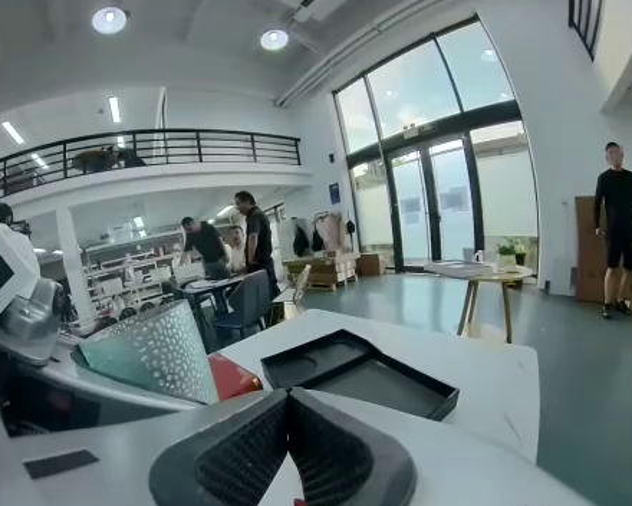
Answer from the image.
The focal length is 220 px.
Query: Estimate, in the real 3D scene, the distance from the point at (147, 111) to the point at (125, 308).
Result: roughly 13.0 ft
Query: Of the point at (165, 170) and the point at (125, 308), which one is farther from the camera?
Result: the point at (165, 170)
Query: is the point at (275, 335) nearer to camera compared to the point at (147, 111)
Result: yes
Query: Farther one, the point at (377, 207) or the point at (333, 383)?
Result: the point at (377, 207)
